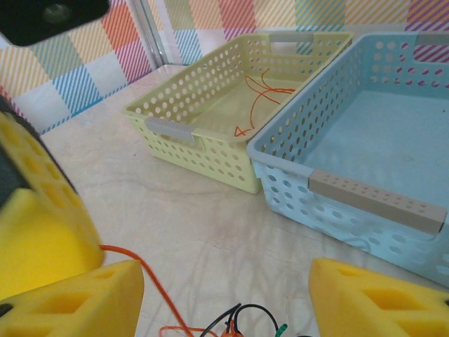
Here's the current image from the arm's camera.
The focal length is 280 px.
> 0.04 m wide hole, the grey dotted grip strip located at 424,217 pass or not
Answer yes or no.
Yes.
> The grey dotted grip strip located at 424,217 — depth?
Approx. 0.154 m.
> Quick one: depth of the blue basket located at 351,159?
Approx. 0.312 m.
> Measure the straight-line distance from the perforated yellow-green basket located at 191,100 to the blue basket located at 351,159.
Approx. 0.265 m.
